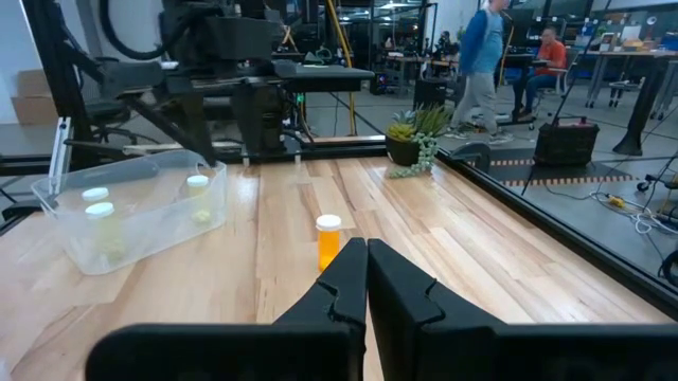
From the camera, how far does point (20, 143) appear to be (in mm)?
3455

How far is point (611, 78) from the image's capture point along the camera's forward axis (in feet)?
15.442

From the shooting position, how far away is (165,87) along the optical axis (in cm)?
29.4

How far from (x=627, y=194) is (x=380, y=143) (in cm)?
294.0

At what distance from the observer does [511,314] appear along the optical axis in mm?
323

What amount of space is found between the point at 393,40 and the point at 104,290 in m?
5.125

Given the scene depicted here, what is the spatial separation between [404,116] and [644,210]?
105.40 inches

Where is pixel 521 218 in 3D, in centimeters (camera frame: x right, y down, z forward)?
(27.3, 3.9, 50.1)

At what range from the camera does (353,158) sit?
76.3 cm

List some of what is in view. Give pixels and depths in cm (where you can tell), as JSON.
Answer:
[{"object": "white cap", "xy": [328, 222], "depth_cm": 36.3}, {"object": "clear tub", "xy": [139, 206]}]

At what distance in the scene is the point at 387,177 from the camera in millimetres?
661

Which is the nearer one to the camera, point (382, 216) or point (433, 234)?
point (433, 234)

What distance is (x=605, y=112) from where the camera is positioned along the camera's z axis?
4.762 meters

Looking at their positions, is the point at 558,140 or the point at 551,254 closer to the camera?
the point at 551,254

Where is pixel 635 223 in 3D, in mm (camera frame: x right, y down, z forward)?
(1997, 213, 2260)

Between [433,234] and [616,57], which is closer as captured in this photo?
[433,234]

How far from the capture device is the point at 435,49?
4.849 meters

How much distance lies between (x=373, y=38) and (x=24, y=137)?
170.86 inches
